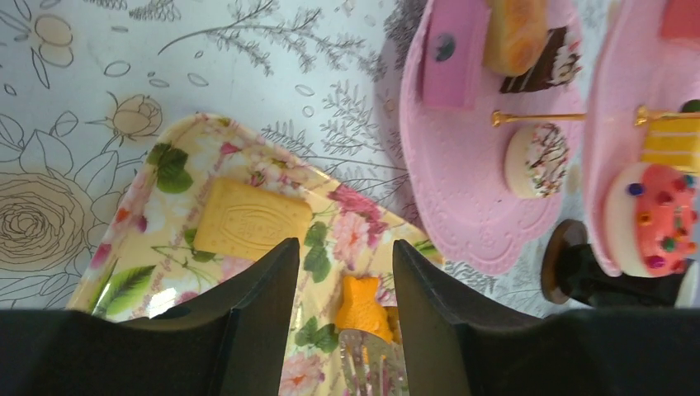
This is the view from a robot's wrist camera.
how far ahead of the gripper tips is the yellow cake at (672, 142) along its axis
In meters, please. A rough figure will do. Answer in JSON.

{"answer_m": 0.09}

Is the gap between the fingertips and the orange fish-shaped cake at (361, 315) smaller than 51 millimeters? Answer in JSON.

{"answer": false}

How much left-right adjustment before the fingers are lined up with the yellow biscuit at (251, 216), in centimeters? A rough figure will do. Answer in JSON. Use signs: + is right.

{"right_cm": -5}

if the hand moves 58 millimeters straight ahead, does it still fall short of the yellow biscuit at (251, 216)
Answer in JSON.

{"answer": false}

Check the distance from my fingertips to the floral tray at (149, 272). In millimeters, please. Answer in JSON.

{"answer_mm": 89}

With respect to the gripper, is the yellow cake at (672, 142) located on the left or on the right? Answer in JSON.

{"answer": "right"}

